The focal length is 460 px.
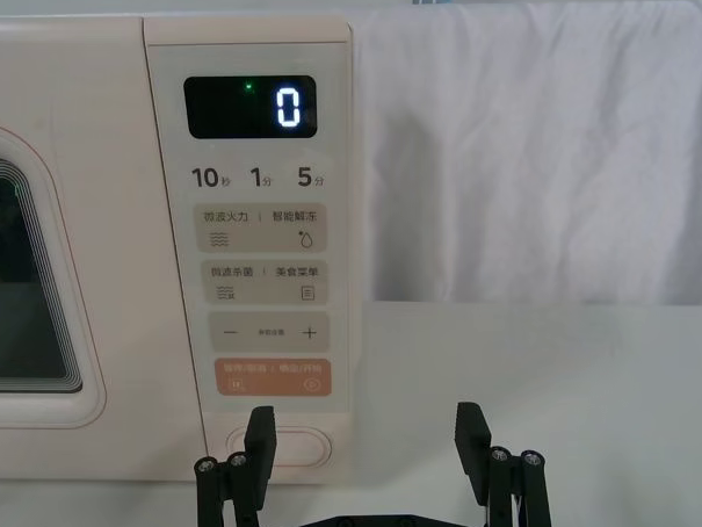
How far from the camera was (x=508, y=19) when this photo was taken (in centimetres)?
47.7

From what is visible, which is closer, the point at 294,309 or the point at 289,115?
the point at 289,115

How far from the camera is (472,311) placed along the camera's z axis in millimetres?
483

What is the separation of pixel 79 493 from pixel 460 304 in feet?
1.227

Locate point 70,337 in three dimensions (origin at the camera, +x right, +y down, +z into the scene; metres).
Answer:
(-0.143, 0.038, 0.228)

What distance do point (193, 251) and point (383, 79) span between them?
1.204 ft

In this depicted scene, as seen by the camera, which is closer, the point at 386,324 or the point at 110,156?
the point at 110,156

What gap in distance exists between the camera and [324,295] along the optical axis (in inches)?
8.41

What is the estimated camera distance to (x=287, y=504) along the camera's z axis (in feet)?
0.867

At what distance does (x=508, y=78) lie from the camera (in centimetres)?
49.6

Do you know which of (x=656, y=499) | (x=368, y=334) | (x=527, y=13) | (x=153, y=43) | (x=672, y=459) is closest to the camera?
(x=153, y=43)

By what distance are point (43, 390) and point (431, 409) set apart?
0.824 ft

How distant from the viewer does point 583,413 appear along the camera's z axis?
339 mm

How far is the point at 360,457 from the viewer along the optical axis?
0.297m

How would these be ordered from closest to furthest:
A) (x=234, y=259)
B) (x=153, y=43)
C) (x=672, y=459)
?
(x=153, y=43), (x=234, y=259), (x=672, y=459)

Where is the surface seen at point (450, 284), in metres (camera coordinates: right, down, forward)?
(0.126, 0.027, 0.581)

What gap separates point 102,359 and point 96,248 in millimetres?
61

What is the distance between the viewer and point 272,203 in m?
0.197

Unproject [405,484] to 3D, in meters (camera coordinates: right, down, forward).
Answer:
(0.033, 0.136, 0.279)

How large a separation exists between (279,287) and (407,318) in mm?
274

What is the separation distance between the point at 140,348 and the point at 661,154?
565 millimetres

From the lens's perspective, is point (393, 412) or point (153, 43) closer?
point (153, 43)

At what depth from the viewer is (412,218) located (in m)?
0.552
